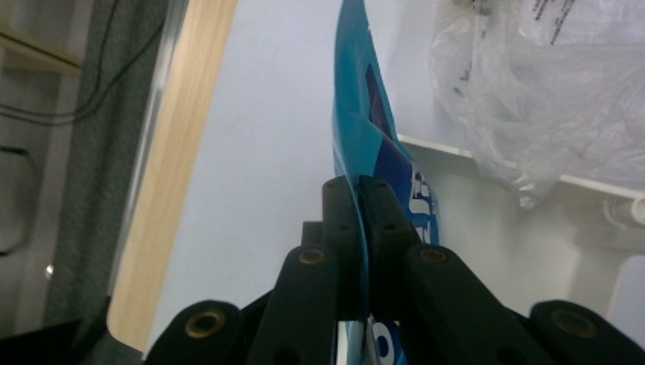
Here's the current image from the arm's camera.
Operator: How far from the camera would you say the surface at x=292, y=17 is (metres)?
Robot: approximately 0.351 m
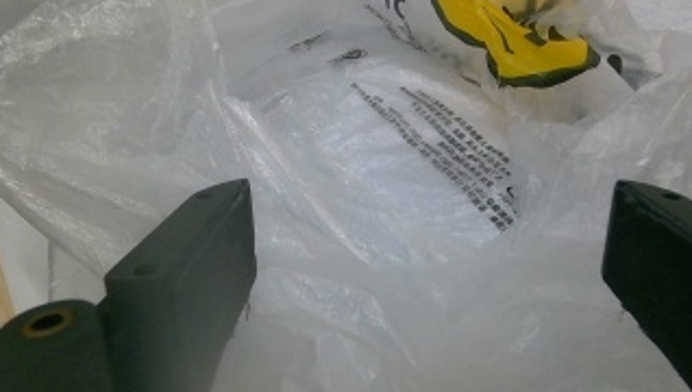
Operator: How far from the camera would you say the surface at x=538, y=343 is (metres)?
Robot: approximately 0.139 m
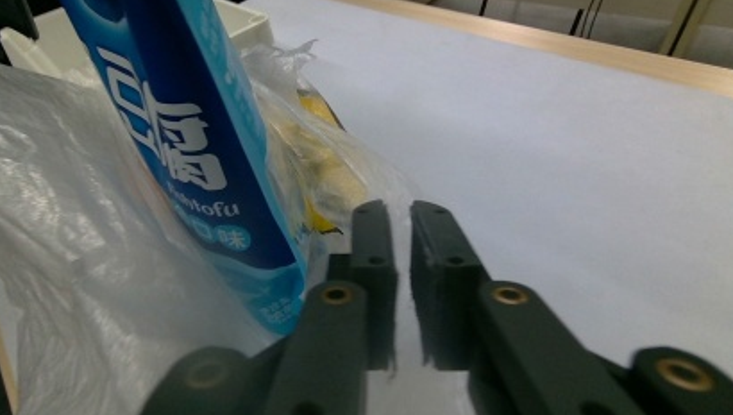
Operator: How far from the camera would you say the surface at x=674, y=151 is (metres)?
Robot: approximately 0.282 m
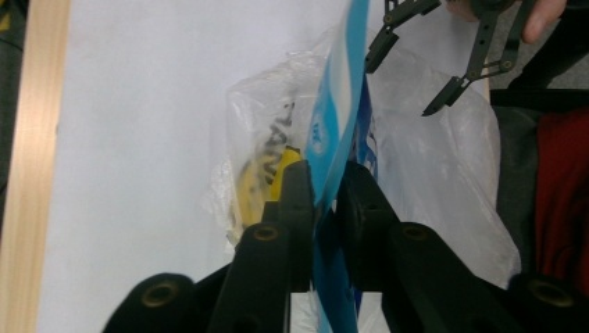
Operator: How far from the camera would you say the surface at x=93, y=225 is (metres)?
Robot: approximately 0.353 m
